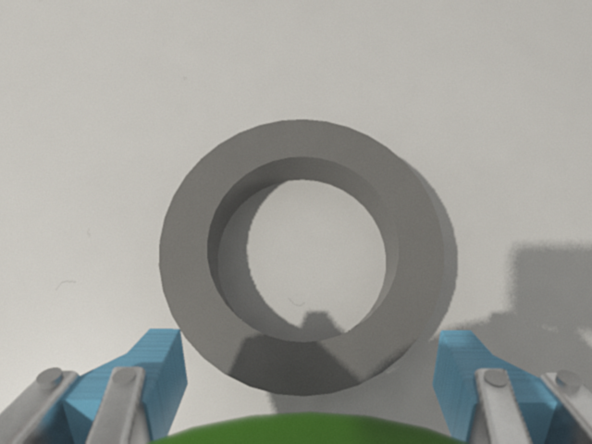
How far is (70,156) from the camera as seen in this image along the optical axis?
20.0 centimetres

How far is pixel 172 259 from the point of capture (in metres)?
0.160

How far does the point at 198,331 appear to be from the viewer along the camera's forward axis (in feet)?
0.498

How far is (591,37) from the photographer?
8.97 inches

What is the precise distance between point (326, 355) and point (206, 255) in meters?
0.059

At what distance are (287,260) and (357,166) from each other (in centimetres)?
5.2

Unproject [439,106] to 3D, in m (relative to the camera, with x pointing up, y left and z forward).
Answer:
(0.060, -0.075, 0.212)

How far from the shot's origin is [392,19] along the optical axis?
230 mm

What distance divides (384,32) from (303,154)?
0.339 feet

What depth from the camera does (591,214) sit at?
0.193m

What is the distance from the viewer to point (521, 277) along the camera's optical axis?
0.601ft

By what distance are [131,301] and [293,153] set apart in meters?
0.094

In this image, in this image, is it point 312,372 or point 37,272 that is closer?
point 312,372

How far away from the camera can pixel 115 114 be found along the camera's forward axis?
208 millimetres

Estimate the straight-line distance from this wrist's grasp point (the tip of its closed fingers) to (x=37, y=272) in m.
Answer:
0.139

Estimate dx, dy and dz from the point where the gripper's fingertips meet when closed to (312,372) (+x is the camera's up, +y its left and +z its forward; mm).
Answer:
(-19, -2, 42)

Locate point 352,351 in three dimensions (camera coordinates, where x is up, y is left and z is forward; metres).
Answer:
(-0.048, -0.021, 0.150)

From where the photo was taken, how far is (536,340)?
0.174 metres

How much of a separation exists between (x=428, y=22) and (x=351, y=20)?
44 mm

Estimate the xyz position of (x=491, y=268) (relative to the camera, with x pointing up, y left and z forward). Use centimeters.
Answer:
(-2.1, -9.0, 18.4)

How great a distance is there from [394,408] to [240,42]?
0.641 ft
